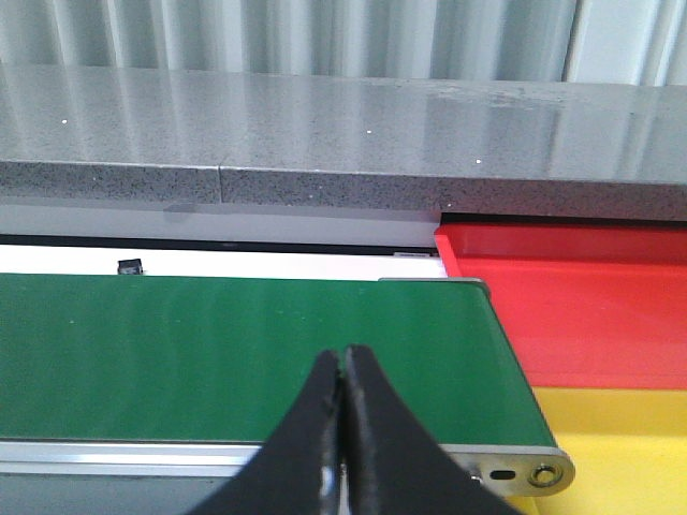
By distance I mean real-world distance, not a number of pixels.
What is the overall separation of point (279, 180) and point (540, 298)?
0.885 ft

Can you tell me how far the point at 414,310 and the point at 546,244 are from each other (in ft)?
0.861

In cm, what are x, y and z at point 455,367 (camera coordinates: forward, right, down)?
(29.5, 6.4, 6.8)

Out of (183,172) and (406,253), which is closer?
(183,172)

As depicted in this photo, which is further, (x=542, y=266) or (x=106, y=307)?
(x=542, y=266)

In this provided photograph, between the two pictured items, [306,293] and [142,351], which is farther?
[306,293]

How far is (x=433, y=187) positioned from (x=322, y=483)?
18.38 inches

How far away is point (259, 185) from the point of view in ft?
1.711

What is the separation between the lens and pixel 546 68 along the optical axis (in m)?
1.012

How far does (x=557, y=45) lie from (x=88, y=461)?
1.025 m

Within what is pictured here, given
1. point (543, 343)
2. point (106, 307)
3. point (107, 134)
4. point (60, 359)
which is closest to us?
point (60, 359)

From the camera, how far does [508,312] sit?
0.464 metres

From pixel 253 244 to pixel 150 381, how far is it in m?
0.304

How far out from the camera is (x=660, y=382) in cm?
33.9

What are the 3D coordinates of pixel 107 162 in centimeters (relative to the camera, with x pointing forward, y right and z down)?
(51.9, -22.7, -8.0)

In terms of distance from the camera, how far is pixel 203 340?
312 mm

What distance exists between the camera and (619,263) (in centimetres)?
54.9

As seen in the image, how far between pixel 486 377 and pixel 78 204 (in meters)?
0.452

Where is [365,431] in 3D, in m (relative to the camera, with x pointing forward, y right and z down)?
(0.081, 0.004, 0.028)

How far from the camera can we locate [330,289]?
0.365 m

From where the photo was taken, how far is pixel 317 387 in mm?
93

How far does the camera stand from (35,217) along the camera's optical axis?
563mm

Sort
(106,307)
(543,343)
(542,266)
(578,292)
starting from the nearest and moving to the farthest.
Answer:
(106,307) → (543,343) → (578,292) → (542,266)
